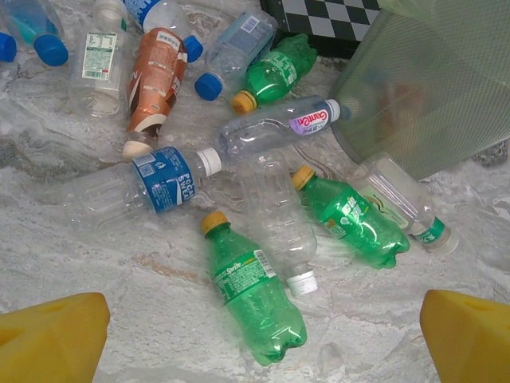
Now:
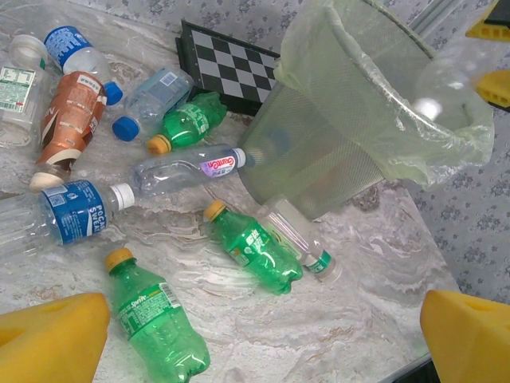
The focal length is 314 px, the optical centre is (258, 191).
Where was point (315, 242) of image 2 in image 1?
[426, 207]
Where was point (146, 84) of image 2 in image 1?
[226, 33]
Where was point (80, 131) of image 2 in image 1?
[164, 94]
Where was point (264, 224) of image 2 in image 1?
[362, 189]
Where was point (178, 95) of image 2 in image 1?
[261, 42]
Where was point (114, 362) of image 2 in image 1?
[211, 329]
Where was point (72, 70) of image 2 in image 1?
[151, 27]
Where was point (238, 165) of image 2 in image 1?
[332, 119]
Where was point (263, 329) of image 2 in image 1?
[361, 303]
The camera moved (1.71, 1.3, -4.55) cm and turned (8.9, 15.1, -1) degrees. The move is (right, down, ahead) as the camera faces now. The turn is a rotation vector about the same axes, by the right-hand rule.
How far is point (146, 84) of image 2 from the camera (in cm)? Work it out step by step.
Match in image 1: (226, 33)
Lens distortion: small
With the camera's turn undone = (226, 33) rotated by (-8.9, -15.1, 1) degrees = (145, 82)
Parallax in y = 82 - 84 = -2 px, too small to triangulate
Depth ≈ 46.6 cm
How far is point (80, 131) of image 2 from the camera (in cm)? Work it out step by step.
Match in image 1: (164, 94)
Lens distortion: small
With the camera's turn undone = (164, 94) rotated by (-8.9, -15.1, 1) degrees = (71, 135)
Parallax in x = 71 - 80 = -9 px, too small to triangulate
Depth ≈ 38.1 cm
